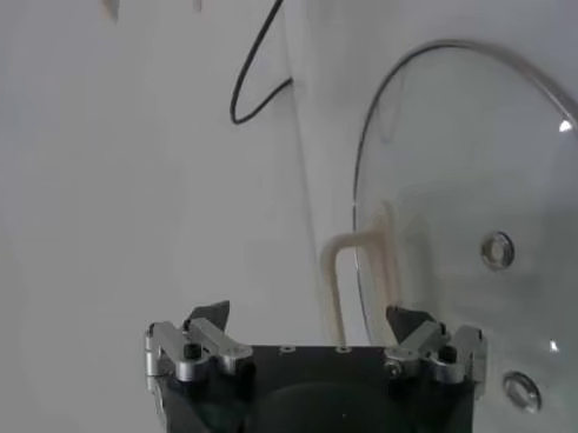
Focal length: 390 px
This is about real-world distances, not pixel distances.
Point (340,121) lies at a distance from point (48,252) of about 17.6 inches.
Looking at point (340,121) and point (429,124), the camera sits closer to point (429,124).
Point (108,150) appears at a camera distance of 22.3 inches.
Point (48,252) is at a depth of 21.4 inches.
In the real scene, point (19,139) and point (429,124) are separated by 22.5 inches, point to point.
